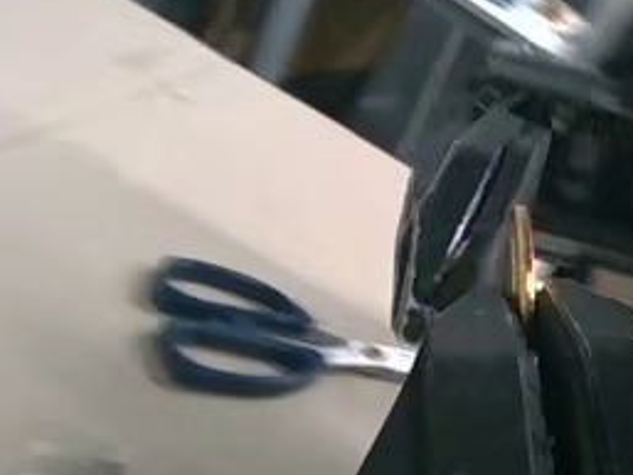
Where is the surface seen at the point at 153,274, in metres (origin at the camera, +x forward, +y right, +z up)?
(0.446, -0.072, -0.017)

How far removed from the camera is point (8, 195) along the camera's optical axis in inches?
17.73

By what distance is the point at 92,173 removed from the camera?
494mm

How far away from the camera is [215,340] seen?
0.414 meters

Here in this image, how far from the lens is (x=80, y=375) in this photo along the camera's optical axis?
370 millimetres

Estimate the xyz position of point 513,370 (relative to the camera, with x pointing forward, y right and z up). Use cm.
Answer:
(7.2, 1.5, -1.0)

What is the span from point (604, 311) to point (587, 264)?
98 millimetres

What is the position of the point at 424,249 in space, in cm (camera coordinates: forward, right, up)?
(15.7, 1.8, -0.2)

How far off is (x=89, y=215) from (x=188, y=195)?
0.067 meters

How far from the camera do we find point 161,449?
35.4 centimetres

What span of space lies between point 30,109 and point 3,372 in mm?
207

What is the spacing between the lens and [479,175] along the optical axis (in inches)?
6.51

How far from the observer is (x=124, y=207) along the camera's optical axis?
48.1 cm

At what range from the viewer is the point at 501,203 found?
0.521 ft

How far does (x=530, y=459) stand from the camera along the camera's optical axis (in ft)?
0.210
